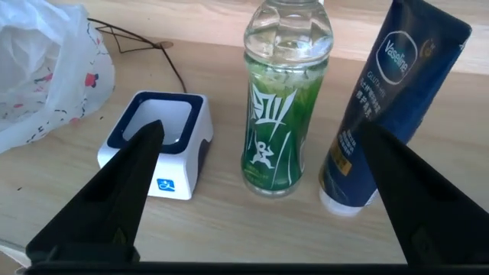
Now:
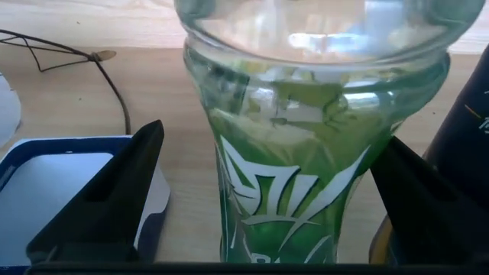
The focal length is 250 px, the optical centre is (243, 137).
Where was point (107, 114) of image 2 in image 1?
[170, 87]
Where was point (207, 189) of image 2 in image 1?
[234, 136]
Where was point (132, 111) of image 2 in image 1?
[187, 85]
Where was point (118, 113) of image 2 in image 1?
[177, 86]
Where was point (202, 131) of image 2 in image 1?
[234, 103]
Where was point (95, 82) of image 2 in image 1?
[160, 64]
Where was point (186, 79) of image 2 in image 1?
[225, 68]
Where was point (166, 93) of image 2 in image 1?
[211, 76]
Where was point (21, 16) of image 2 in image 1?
[109, 11]
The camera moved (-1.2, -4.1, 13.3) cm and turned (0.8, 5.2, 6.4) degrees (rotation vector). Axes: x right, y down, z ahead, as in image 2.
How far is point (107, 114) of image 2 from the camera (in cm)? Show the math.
In image 1: (170, 87)
Lens distortion: small
Without the rotation = (170, 87) rotated by (-0.8, -5.2, -6.4) degrees = (140, 99)
Disparity in x = 140 - 107 = 33 px
Pixels from centre = 140 - 243 = -103 px
Depth = (focal length * move right - pixels from centre * move ahead) / disparity = (250 * (-1.2) - (-103) * 13.3) / 33 = (-300 - (-1369.9)) / 33 = 1069.9 / 33 = 32.4 cm
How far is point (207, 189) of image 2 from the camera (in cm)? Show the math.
In image 1: (234, 136)
Lens distortion: small
Without the rotation = (234, 136) rotated by (-0.8, -5.2, -6.4) degrees = (211, 142)
Disparity in y = 142 - 189 = -47 px
Pixels from centre = 142 - 137 = 5 px
Depth = (focal length * move down - pixels from centre * move ahead) / disparity = (250 * (-4.1) - 5 * 13.3) / (-47) = (-1025 - 66.5) / (-47) = -1091.5 / (-47) = 23.2 cm
